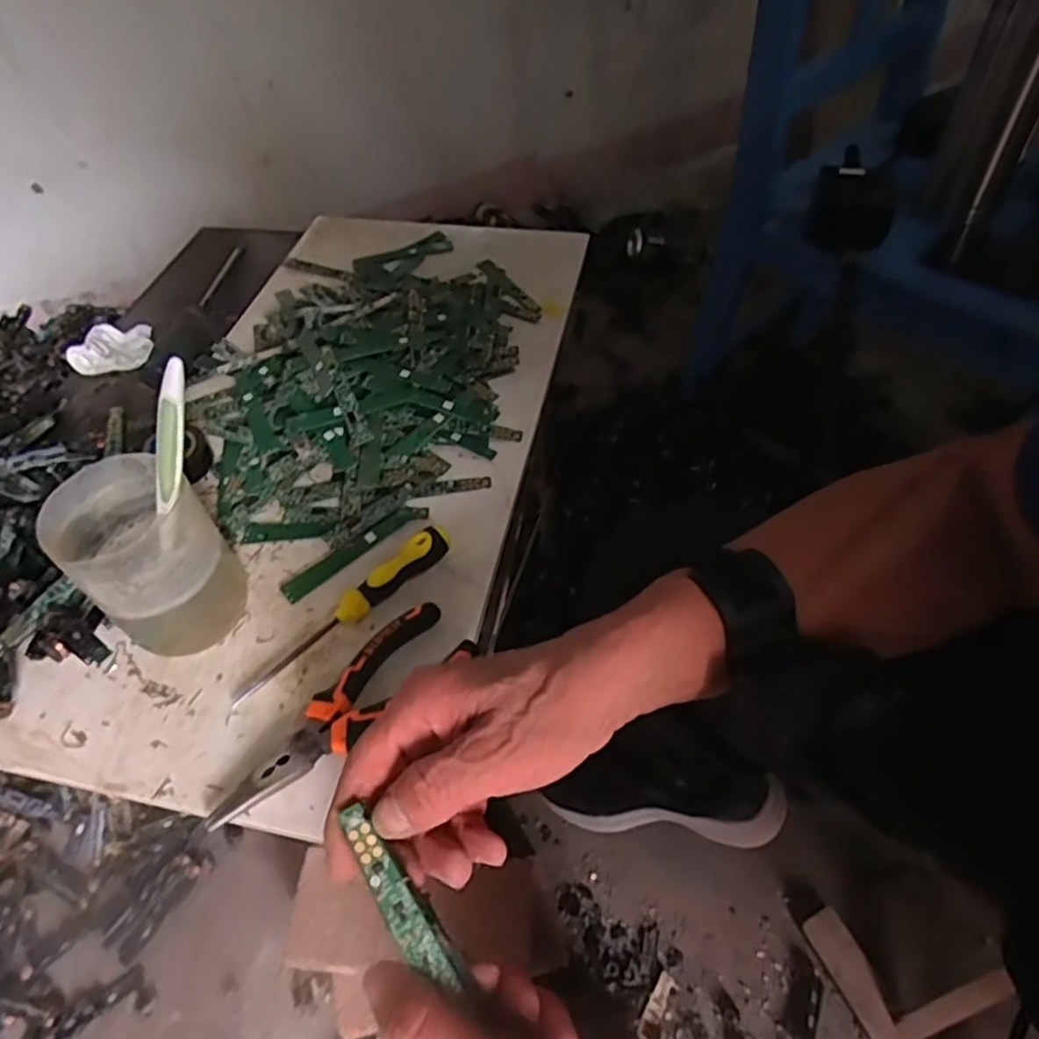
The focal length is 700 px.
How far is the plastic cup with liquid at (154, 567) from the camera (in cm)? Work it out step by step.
Opposite edges: (73, 474), (230, 631)
Real size parallel to the image plane ≈ 12.9 cm
Size in the image = √((230 − 73)² + (631 − 474)²) = 222 px
Depth = focal length × real size ÷ size in the image = 700 × 12.9 ÷ 222 = 40.7 cm
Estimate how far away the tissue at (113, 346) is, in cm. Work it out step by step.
Opposite edges: (63, 355), (153, 342)
Real size parallel to the image plane ≈ 8.0 cm
Size in the image = √((153 − 63)² + (355 − 342)²) = 91 px
Depth = focal length × real size ÷ size in the image = 700 × 8.0 ÷ 91 = 61.5 cm
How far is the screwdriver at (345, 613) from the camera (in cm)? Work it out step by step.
Opposite edges: (234, 707), (444, 532)
Real size parallel to the image plane ≈ 16.7 cm
Size in the image = √((444 − 234)² + (707 − 532)²) = 273 px
Depth = focal length × real size ÷ size in the image = 700 × 16.7 ÷ 273 = 42.8 cm
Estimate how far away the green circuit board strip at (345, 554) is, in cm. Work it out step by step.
Opposite edges: (285, 597), (422, 508)
Real size parallel to the image plane ≈ 11.2 cm
Size in the image = √((422 − 285)² + (597 − 508)²) = 163 px
Depth = focal length × real size ÷ size in the image = 700 × 11.2 ÷ 163 = 48.1 cm
